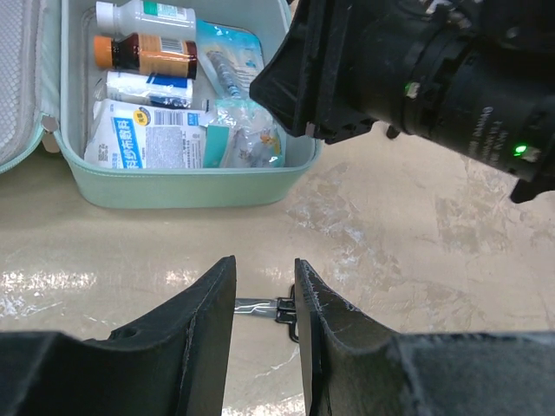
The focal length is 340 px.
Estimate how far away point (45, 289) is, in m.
0.284
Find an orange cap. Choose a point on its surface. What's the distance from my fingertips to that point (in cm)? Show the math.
Where the fingertips would meet: pixel (264, 266), depth ≈ 14.8 cm
Orange cap: pixel (102, 43), depth ≈ 33.1 cm
Forward = object depth − fingertip depth = 33.1 − 14.8 = 18.3 cm
Right of the fingertips ≈ -17.0 cm
Down from the fingertips ≈ -19.0 cm
Distance = √(forward² + right² + down²) = √(18.3² + (-17.0)² + (-19.0)²) = 31.4 cm
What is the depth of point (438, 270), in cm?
44.4
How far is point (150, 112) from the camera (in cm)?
34.2
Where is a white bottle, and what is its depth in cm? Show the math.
Pixel: (147, 17)
Opposite edges: (96, 16), (195, 22)
Apparent size = √((195 − 96)² + (22 − 16)²) = 99 px
Actual size ≈ 9.9 cm
Depth = focal length × actual size ÷ apparent size = 340 × 9.9 ÷ 99 = 34.0 cm
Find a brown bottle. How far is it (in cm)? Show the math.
Pixel: (147, 54)
Opposite edges: (94, 49), (196, 60)
Apparent size = √((196 − 94)² + (60 − 49)²) = 103 px
Actual size ≈ 9.8 cm
Depth = focal length × actual size ÷ apparent size = 340 × 9.8 ÷ 103 = 32.3 cm
